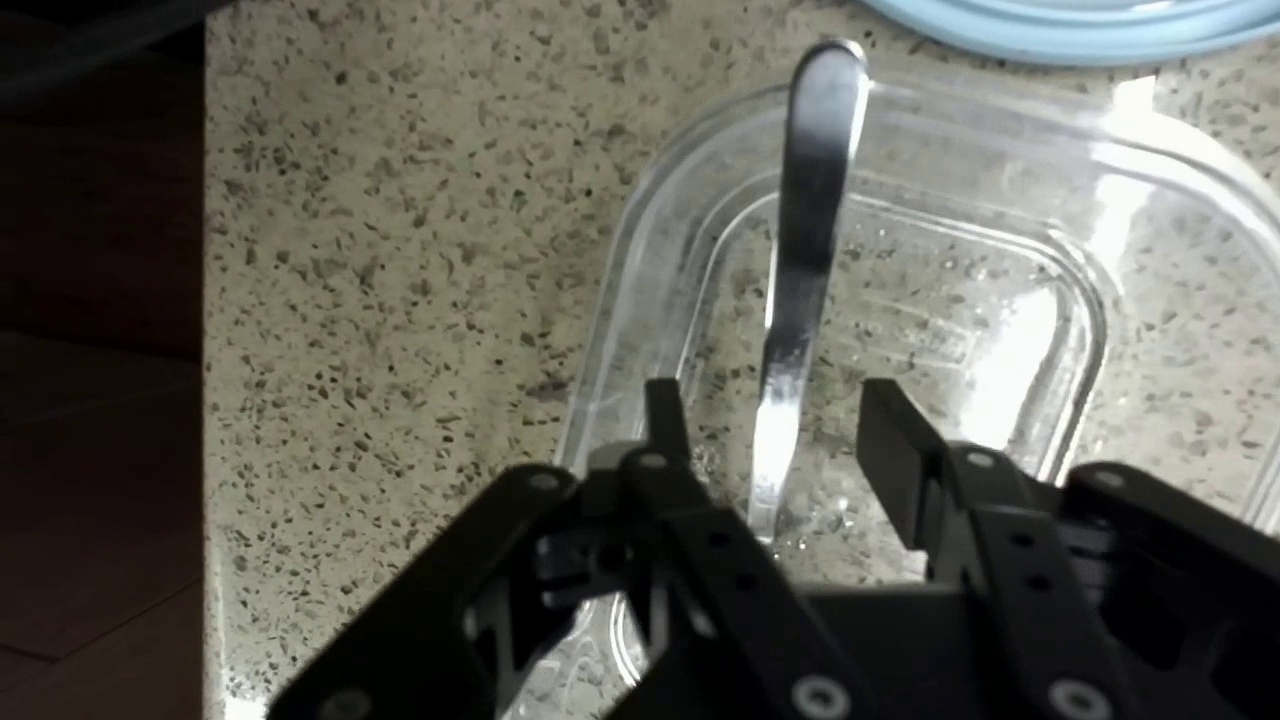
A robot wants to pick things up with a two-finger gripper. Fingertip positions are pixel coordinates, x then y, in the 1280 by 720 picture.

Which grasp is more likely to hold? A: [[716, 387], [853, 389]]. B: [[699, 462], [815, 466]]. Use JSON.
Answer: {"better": "A", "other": "off_balance"}

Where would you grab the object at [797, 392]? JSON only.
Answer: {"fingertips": [[712, 357], [864, 376]]}

